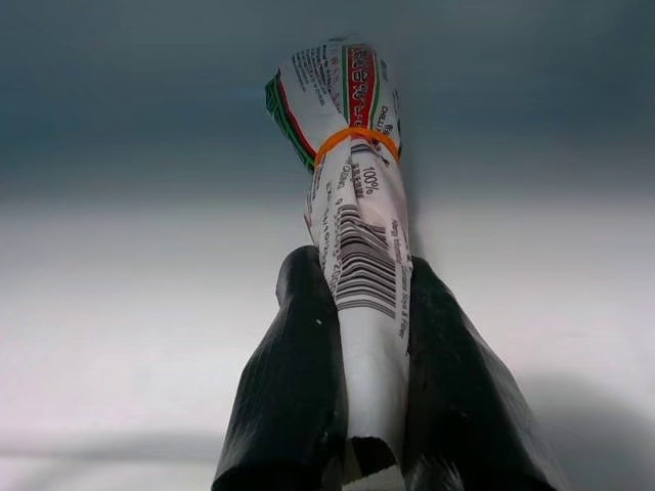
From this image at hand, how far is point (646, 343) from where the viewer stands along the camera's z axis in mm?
108

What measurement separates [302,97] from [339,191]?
0.150 ft

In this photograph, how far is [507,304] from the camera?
11.4cm

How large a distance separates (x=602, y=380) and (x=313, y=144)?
9.7 cm

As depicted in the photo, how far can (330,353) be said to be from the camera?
0.061 meters

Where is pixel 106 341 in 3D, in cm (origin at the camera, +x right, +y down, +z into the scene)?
(-6.5, 3.0, 12.1)

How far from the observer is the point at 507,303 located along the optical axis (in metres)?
0.115

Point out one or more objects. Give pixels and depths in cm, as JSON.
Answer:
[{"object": "packet", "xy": [353, 205], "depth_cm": 8.6}]

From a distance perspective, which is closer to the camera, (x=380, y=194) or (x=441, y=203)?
(x=380, y=194)

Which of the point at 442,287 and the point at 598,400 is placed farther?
the point at 598,400

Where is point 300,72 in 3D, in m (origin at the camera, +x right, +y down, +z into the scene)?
(-0.008, -0.051, 0.126)

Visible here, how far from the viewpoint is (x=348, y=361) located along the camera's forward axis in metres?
0.064

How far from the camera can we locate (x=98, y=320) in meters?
0.126

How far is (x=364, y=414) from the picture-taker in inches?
2.39

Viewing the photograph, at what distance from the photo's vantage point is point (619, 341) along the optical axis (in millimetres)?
109

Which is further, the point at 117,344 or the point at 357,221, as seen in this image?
the point at 117,344

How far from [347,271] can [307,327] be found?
0.052ft
